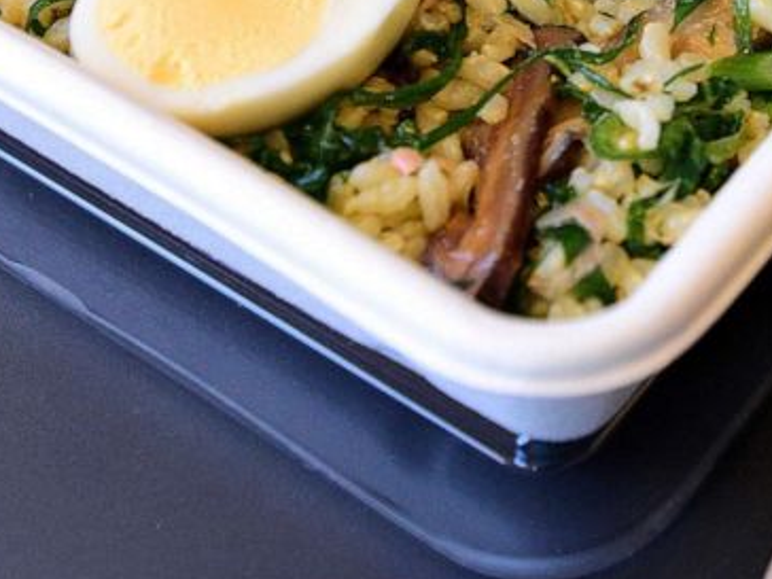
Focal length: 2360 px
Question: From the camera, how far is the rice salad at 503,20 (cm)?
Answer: It's 34.4 centimetres away.

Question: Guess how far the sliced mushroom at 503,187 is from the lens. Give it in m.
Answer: Depth: 0.316 metres.

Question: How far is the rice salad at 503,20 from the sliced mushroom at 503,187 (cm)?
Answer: 3.5 centimetres or so.

